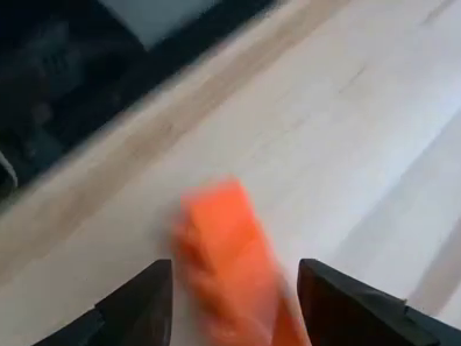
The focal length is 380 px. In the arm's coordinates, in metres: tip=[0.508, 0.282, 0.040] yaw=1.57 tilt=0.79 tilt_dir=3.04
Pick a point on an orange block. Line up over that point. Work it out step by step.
Orange block: at (236, 290)
Where the gripper would land: (241, 276)
Offset right in the image ≈ -0.003 m
Offset up in the image ≈ -0.005 m
Image right, in the arm's axes = (cos(yaw), sin(yaw)) = (cos(1.57), sin(1.57)) = (0.001, 1.000)
Image up, in the arm's axes = (-sin(yaw), cos(yaw)) = (-1.000, 0.001)
Move = offset right × image right + offset up × image up = -0.003 × (0.001, 1.000) + (-0.005) × (-1.000, 0.001) = (0.005, -0.003) m
Target = tip + move = (0.508, 0.282) + (0.005, -0.003) = (0.513, 0.279) m
Distance to move = √(0.005² + (-0.003)²) = 0.006 m
Already lined up (within 0.02 m)? 0.006 < 0.02, so yes
